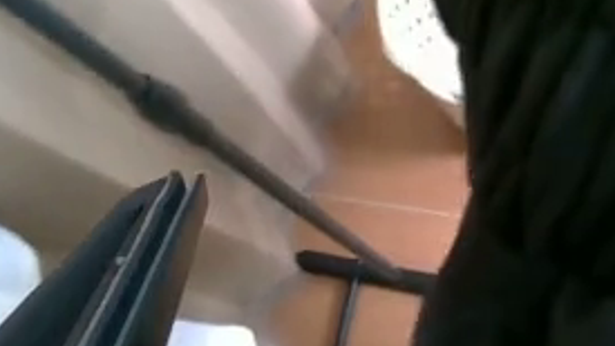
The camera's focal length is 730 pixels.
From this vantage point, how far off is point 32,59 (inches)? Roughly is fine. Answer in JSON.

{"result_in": 28}

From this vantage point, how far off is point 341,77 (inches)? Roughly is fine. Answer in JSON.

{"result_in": 57}

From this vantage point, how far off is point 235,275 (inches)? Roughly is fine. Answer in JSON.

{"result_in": 47}

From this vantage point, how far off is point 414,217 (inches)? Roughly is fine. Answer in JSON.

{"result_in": 53}

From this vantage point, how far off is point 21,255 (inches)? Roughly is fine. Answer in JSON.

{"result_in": 29}

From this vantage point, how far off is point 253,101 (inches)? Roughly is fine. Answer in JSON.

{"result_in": 45}

